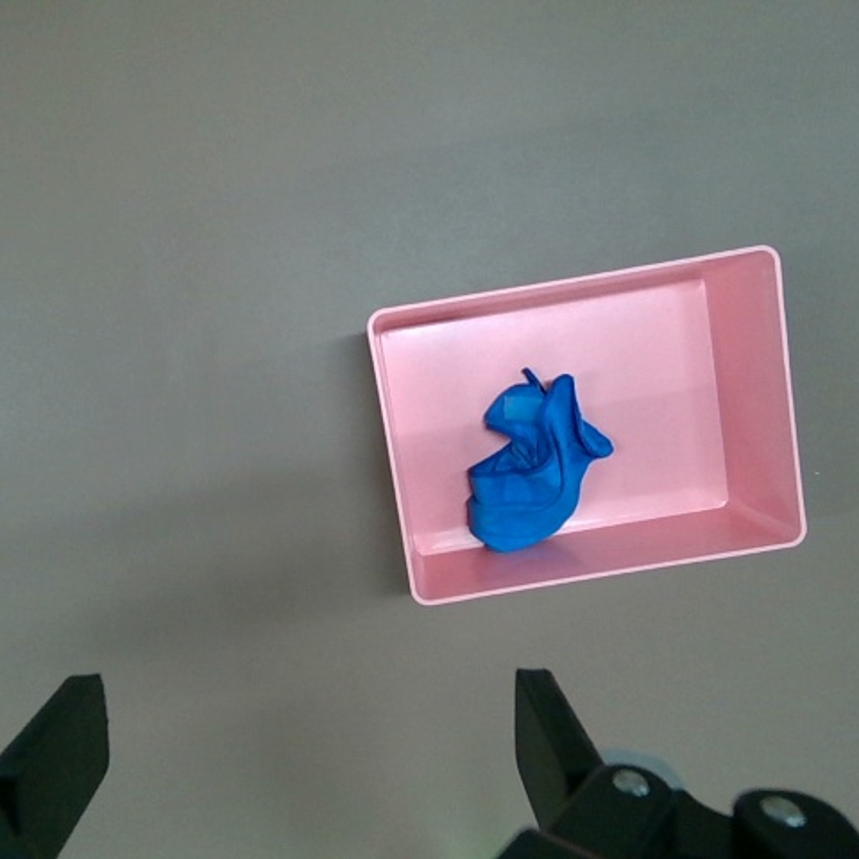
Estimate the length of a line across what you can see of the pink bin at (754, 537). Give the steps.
Physical size ≈ 33.1 cm
Edge pixels: (390, 460), (789, 394)
Size in the image = √((789 − 390)² + (460 − 394)²) = 404 px
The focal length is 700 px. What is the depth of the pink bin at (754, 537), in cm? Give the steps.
Distance from the camera = focal length × physical size ÷ size in the image = 700 × 33.1 ÷ 404 = 57.4 cm
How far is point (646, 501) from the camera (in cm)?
64.3
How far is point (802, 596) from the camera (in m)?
0.652
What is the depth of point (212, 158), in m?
0.615
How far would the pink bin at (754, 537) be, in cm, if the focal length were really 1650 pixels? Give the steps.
Distance from the camera = focal length × physical size ÷ size in the image = 1650 × 33.1 ÷ 404 = 135.2 cm
